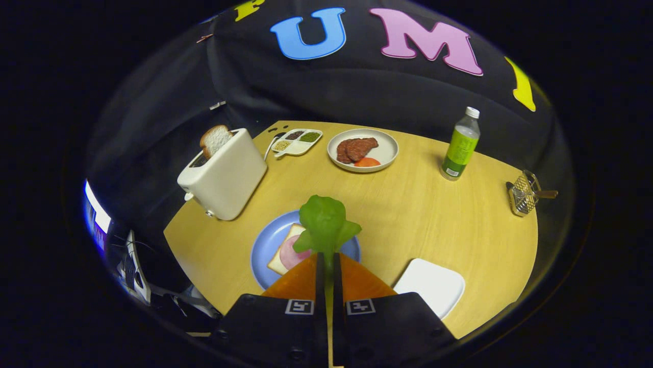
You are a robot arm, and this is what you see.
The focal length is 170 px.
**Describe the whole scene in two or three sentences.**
A fisheye view looks over a light wooden table with a white toaster, a blue plate of food, a bowl of reddish-brown food, a green-labelled bottle and a white dish. A gripper at the bottom holds a green leafy item over the blue plate. Behind the table is dark fabric with large colourful letters on it.

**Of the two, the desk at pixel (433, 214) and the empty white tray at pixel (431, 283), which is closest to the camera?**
empty white tray

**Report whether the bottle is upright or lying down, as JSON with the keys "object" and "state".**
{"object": "bottle", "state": "upright"}

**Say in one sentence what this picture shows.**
A gripper holds something green and leafy above a wooden table set with food, dishes and a kitchen appliance.

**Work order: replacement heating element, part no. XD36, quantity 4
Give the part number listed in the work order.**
XD36

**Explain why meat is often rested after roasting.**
Resting lets the juices redistribute, so less liquid runs out when the meat is cut.

